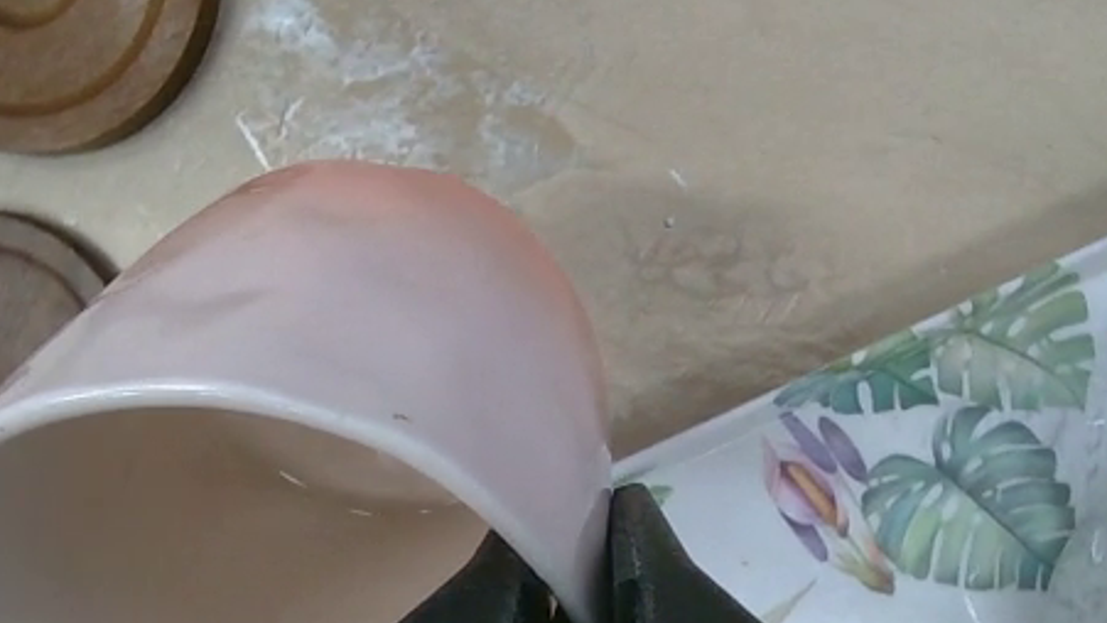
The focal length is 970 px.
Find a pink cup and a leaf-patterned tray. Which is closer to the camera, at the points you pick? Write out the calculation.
Pink cup: at (337, 383), depth: about 9.9 cm
Leaf-patterned tray: at (1091, 474), depth: about 28.1 cm
Compare the depths: 9.9 < 28.1
Closer to the camera: pink cup
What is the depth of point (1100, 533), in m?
0.248
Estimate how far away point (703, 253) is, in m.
0.282
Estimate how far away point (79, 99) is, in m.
0.272
